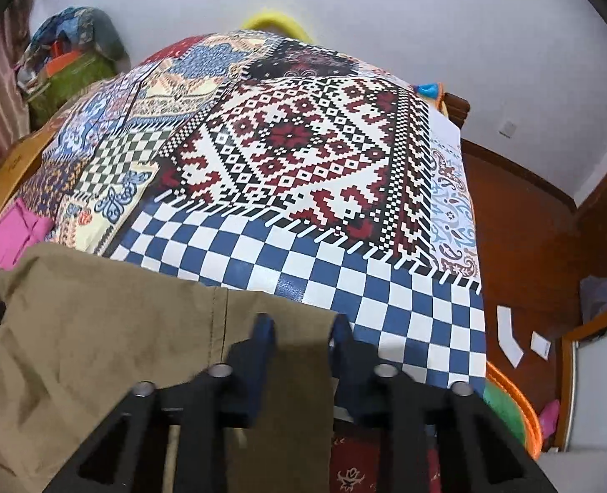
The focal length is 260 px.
Check whether pixel 180,302 lies at a greater depth than the blue-and-white checks located at 369,301. Answer yes or no.
=> no
Point to the khaki pants, then give the depth in millimetres.
=> 98,317, 106mm
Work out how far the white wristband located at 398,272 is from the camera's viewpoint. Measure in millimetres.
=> I can't answer that: there isn't a white wristband in the photo.
